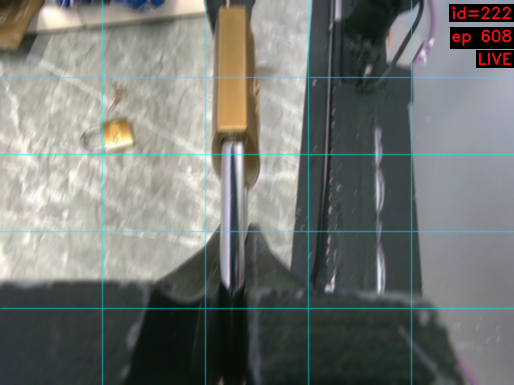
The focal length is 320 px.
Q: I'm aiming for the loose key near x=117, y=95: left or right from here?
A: Confirmed: left.
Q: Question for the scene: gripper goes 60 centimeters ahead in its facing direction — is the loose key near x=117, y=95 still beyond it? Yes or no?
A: No
